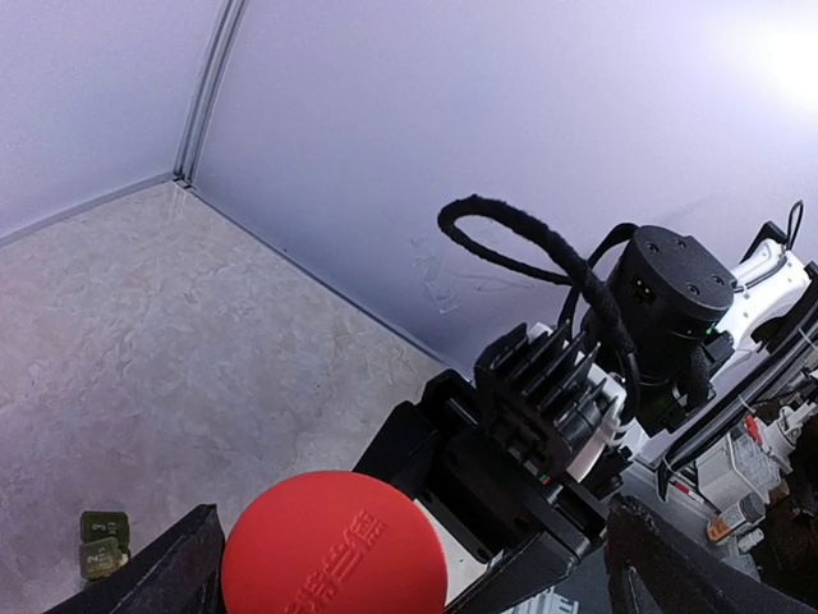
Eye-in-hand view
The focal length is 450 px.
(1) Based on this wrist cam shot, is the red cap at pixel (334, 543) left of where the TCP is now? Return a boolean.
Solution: True
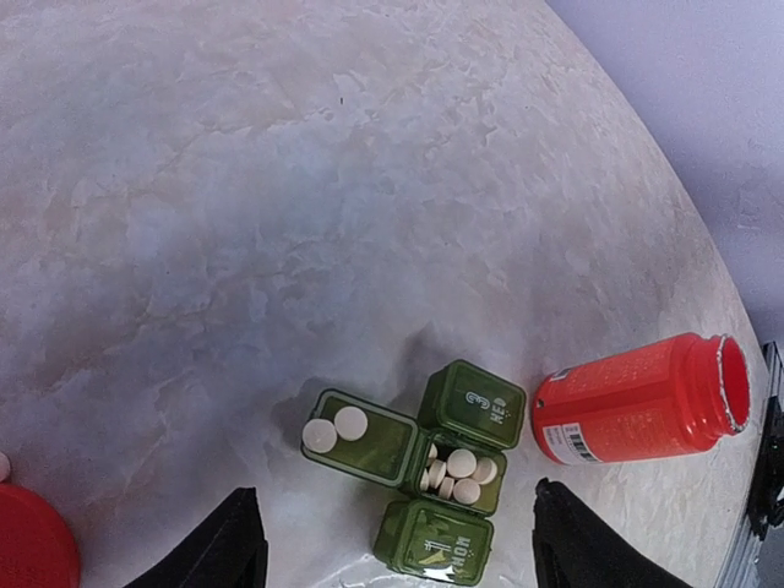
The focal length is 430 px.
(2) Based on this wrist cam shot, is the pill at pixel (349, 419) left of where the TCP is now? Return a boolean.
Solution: True
